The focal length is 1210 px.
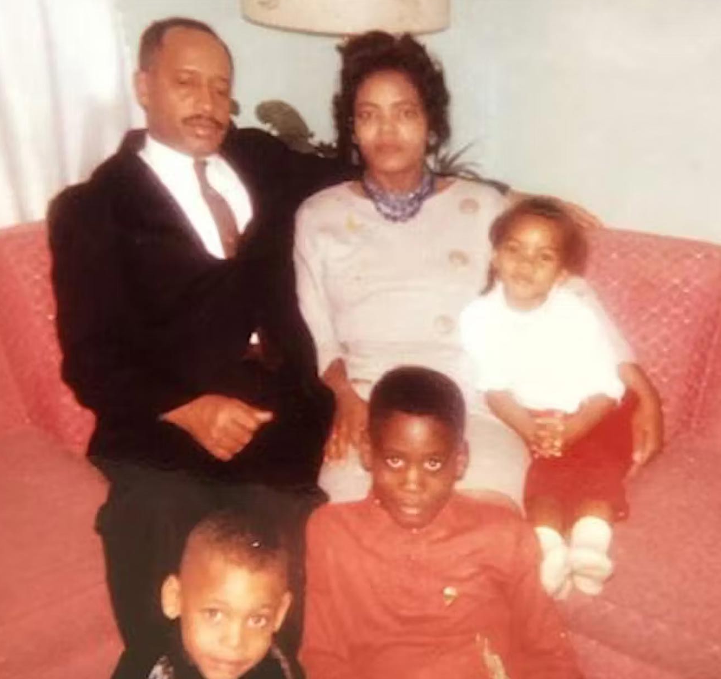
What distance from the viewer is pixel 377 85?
2157mm

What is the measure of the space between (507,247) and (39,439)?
0.98 meters

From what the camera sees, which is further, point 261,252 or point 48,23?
point 48,23

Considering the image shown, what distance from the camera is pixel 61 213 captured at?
7.03 feet

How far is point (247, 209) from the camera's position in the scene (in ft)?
7.46

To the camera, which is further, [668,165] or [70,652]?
[668,165]

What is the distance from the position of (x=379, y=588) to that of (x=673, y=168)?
1539 millimetres

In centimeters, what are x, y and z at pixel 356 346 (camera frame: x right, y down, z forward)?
(-1, 1, 220)

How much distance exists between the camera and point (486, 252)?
7.28 ft

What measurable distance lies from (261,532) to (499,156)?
1.92 meters

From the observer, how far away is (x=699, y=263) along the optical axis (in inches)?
90.2

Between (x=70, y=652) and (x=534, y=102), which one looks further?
(x=534, y=102)

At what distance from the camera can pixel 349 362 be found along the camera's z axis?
2.21 m

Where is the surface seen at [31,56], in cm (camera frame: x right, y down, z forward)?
(-73, -63, 269)

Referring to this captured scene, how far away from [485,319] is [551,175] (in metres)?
1.11

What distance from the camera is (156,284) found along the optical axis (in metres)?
2.13

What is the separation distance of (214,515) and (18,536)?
1.55 ft

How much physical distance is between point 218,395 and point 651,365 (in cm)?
83

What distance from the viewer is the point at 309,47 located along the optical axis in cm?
336

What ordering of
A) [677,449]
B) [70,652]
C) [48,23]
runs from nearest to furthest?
[70,652] → [677,449] → [48,23]

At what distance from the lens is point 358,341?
220 cm

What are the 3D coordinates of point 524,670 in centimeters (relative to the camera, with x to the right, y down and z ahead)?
(23, 46, 170)

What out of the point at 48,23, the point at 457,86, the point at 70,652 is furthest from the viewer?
the point at 457,86
